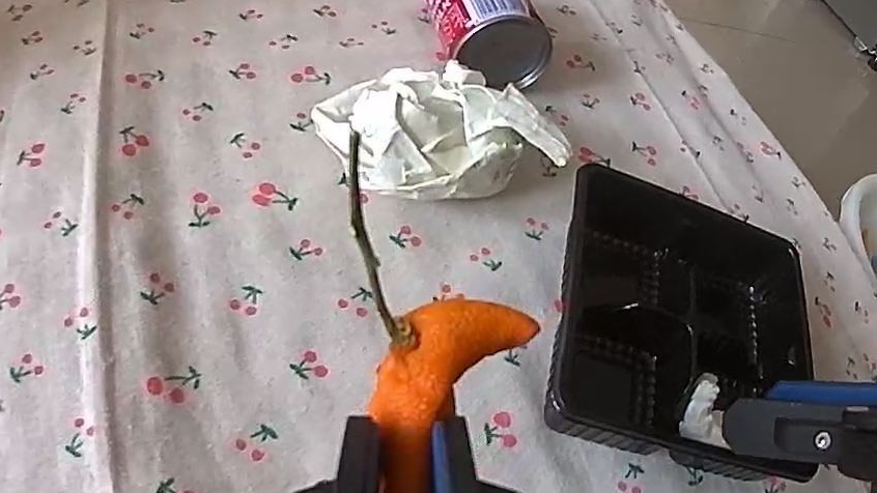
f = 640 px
Query: Of the cherry-print cloth and the black tray, which lies nearer to the camera?
Result: The cherry-print cloth.
Query: i need the depth for the white tissue wad seen at 439,138
Result: 23.5 centimetres.
Query: Could you tell me how long the white tissue wad seen at 439,138 is in the real world?
Result: 8.5 centimetres.
